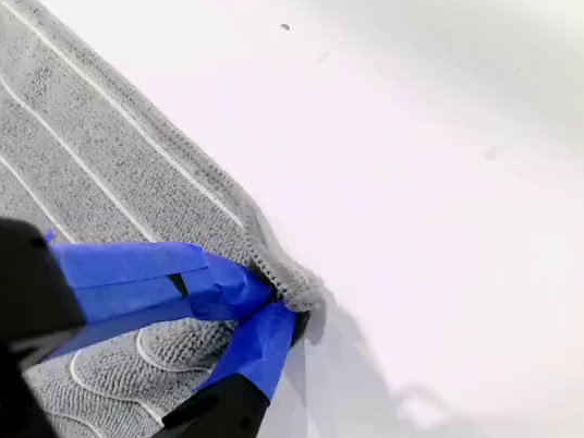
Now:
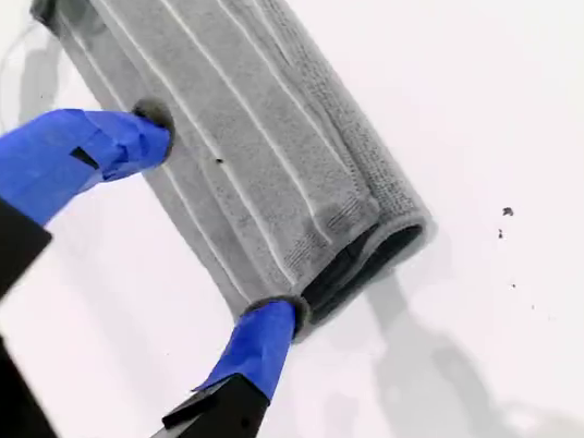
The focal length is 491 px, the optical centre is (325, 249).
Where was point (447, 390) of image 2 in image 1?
out of view
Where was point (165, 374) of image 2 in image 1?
out of view
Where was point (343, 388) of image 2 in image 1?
out of view
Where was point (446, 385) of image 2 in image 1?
out of view
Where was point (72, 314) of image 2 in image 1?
out of view
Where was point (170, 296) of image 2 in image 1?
out of view
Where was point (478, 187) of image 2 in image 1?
out of view
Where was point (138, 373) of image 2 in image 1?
out of view
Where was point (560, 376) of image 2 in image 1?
out of view
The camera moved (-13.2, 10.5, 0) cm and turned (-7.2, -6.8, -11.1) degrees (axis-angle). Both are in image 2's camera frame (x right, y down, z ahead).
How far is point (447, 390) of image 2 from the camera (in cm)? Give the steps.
In image 1: out of view, so can't triangulate
Estimated depth ≈ 20.7 cm
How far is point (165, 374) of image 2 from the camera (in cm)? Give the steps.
In image 1: out of view, so can't triangulate
Estimated depth ≈ 31.4 cm
